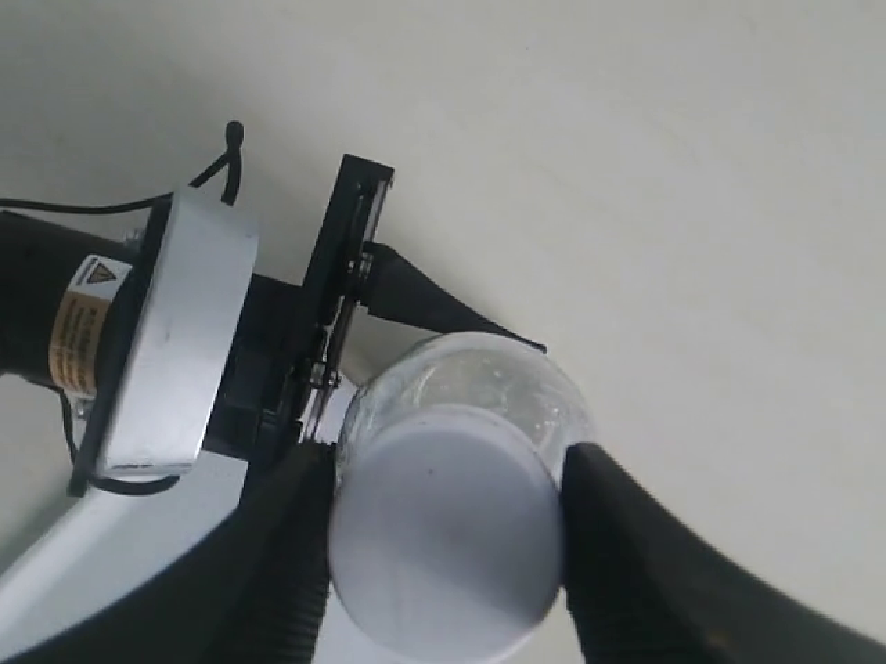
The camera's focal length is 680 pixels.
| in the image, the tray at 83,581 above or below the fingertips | Below. |
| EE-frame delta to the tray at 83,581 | Left: 18.3 centimeters, then down: 18.3 centimeters, then forward: 18.3 centimeters. |
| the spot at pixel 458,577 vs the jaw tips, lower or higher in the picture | Lower. |
